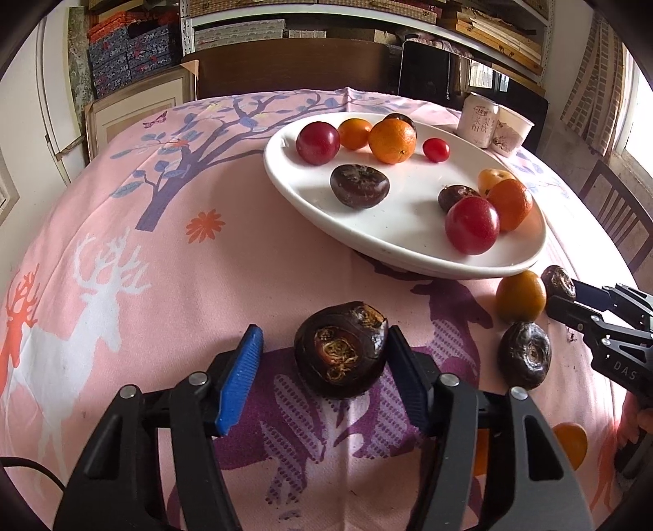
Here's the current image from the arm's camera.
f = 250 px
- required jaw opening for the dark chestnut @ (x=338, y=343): 3.9 centimetres
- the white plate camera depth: 16.6 centimetres
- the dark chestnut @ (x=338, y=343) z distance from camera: 10.2 centimetres
